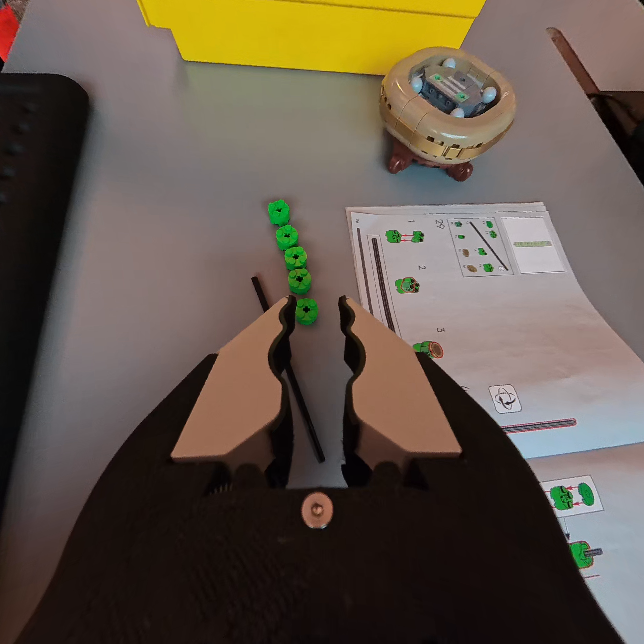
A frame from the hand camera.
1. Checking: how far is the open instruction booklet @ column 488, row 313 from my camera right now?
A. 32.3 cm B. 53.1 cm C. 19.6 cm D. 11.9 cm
C. 19.6 cm
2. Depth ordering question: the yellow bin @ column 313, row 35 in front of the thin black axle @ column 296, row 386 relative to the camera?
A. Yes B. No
B. No
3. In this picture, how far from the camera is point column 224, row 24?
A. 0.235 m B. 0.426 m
A. 0.235 m
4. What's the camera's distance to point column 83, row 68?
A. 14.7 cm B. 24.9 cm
B. 24.9 cm
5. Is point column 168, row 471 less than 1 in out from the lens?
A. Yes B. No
B. No
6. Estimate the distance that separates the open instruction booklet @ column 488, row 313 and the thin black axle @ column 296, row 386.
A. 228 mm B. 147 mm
B. 147 mm
